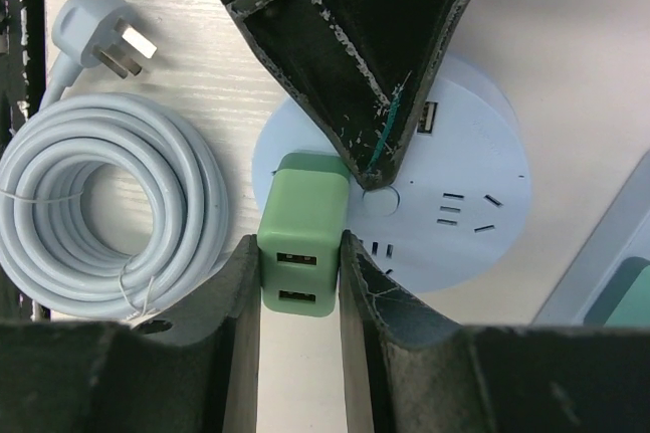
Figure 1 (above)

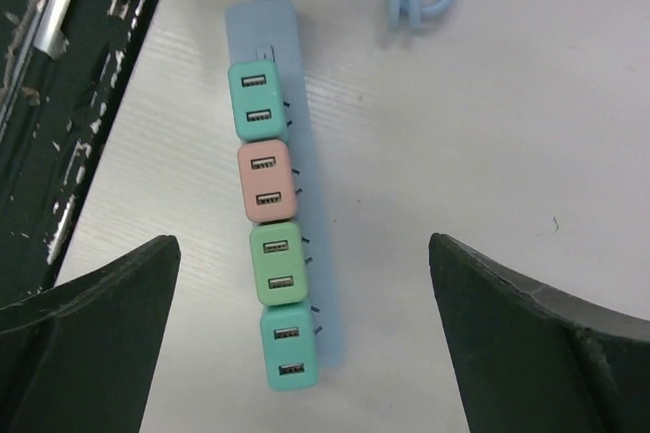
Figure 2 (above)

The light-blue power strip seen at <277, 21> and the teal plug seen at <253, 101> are 77 millimeters apart.
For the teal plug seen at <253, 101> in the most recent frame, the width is 26 millimeters.
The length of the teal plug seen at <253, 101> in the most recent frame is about 40 millimeters.
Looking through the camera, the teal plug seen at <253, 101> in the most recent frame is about 219 millimeters away.
